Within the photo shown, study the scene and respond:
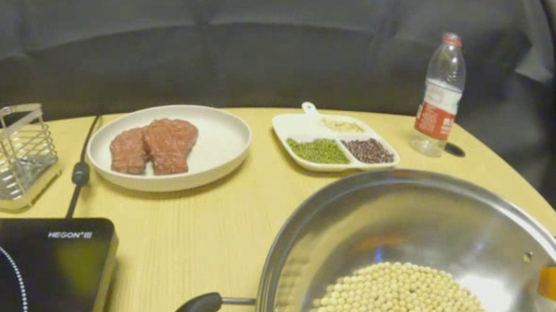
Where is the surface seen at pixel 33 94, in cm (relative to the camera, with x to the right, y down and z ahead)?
(-43.6, -15.6, 42.3)

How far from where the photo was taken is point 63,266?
0.144m

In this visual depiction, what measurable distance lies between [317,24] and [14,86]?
0.573m

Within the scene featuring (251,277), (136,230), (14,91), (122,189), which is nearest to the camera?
(251,277)

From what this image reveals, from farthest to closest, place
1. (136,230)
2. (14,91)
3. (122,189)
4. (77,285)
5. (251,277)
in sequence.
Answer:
1. (14,91)
2. (122,189)
3. (136,230)
4. (251,277)
5. (77,285)

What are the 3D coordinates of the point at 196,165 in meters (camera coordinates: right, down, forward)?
(-0.099, 0.012, 0.360)

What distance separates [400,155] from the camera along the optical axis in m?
0.467

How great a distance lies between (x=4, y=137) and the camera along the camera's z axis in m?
0.214

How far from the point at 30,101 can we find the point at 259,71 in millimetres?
435

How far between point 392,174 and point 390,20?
453 mm

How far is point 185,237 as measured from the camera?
254 millimetres

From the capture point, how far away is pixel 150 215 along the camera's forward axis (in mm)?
275

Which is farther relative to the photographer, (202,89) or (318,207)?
(202,89)

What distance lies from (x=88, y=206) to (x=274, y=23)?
0.438 m

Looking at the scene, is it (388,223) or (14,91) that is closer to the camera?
(388,223)

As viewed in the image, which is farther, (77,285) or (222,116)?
(222,116)

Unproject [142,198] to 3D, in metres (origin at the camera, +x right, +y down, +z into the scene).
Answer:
(-0.144, 0.050, 0.296)

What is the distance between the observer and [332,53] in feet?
1.761

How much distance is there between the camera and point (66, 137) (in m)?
0.406

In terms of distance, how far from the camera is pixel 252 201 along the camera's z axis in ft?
1.028

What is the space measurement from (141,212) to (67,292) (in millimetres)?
150

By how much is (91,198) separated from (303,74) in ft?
1.401

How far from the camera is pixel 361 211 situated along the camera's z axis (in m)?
0.228
